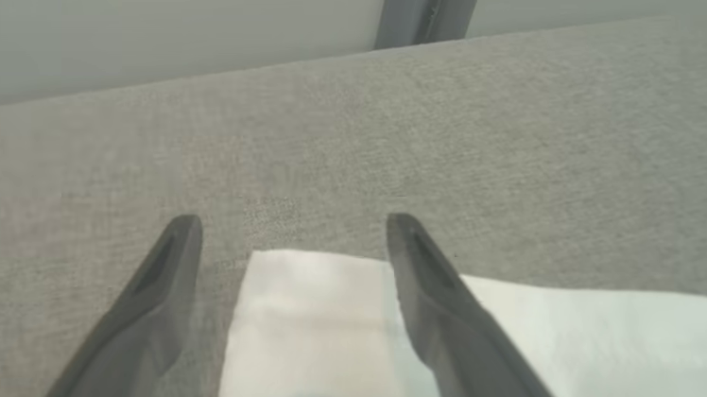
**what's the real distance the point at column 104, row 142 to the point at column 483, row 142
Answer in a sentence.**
My estimate is 12.5 cm.

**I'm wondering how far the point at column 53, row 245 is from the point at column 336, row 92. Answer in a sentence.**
That's roughly 10.6 cm.

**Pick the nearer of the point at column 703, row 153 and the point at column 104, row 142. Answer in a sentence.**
I'd say the point at column 104, row 142.

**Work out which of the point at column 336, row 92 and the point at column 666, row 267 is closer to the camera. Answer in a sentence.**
The nearer one is the point at column 666, row 267.

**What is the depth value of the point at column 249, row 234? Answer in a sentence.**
It's about 12.5 cm away.

